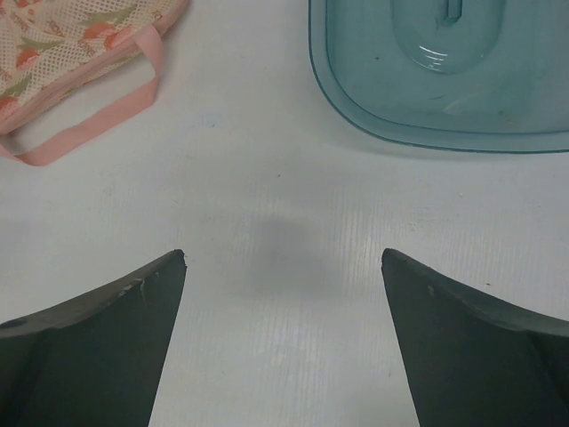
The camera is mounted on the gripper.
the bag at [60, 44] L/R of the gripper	Left
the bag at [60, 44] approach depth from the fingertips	0.22 meters
